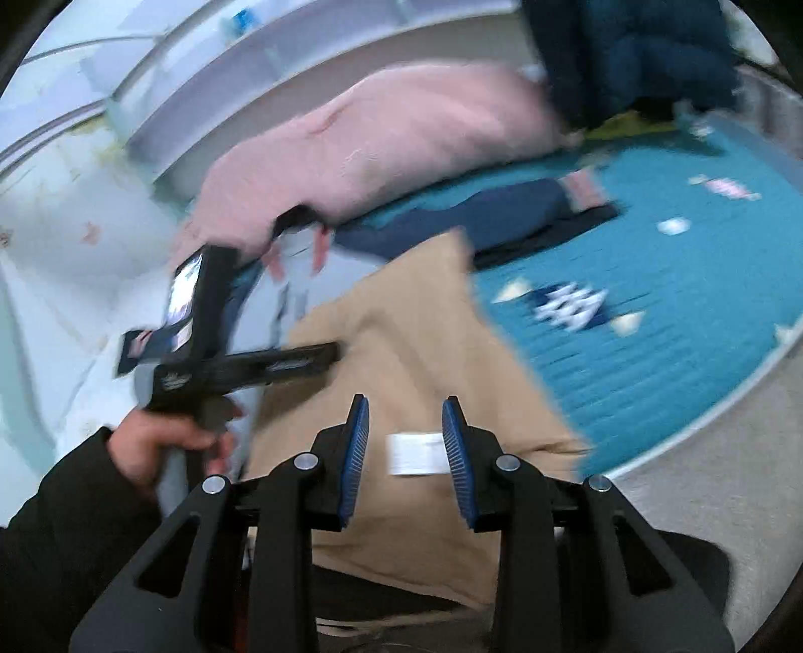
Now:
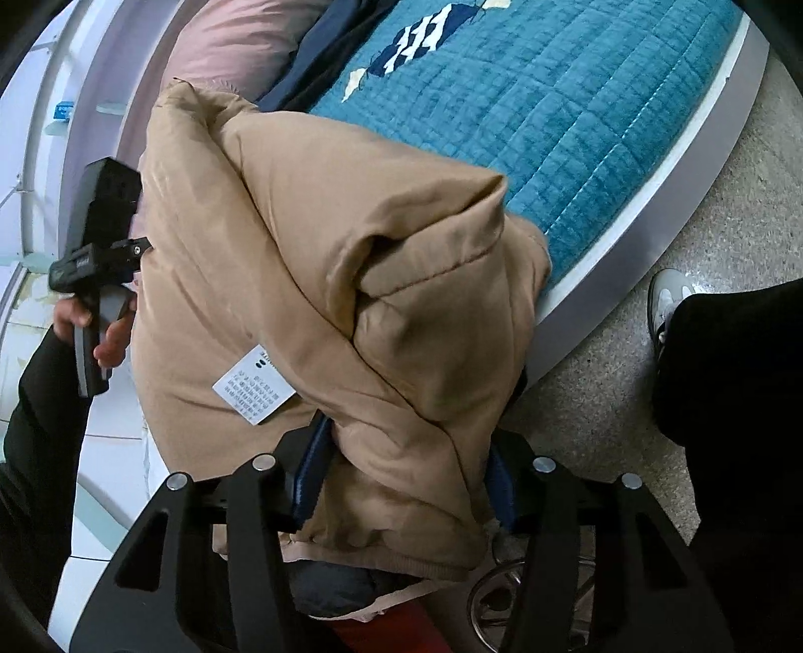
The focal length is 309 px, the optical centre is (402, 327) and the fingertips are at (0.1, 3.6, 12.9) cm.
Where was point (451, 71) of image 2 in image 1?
[579, 358]
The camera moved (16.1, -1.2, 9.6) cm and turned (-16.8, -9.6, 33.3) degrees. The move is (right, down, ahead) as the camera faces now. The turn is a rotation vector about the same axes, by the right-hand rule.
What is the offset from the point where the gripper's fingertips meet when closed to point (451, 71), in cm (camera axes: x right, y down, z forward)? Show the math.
In image 1: (579, 358)
Lens distortion: too large to triangulate
Estimated depth ~ 15.3 cm
Right of the camera ~ 3.3 cm
Down from the camera ~ -17.2 cm
Offset = (right, down, depth) - fingertips = (3.3, -17.2, 15.3) - (0.1, 3.6, 12.9) = (3.2, -20.8, 2.4) cm
Between the fingers? no
